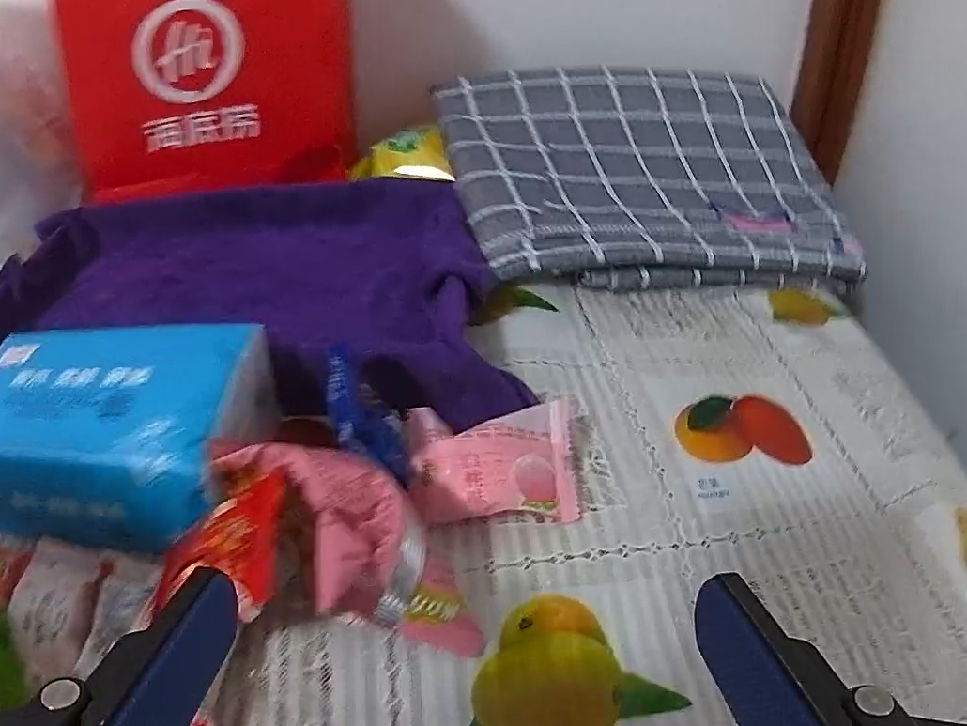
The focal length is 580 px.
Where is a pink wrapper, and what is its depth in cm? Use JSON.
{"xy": [513, 463], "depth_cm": 23.7}
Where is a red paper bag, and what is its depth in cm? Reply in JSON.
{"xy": [206, 18], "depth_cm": 30.9}
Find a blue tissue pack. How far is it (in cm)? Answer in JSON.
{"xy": [80, 438], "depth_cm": 18.7}
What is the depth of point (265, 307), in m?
0.340
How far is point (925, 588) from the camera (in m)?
0.204
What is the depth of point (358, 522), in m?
0.188
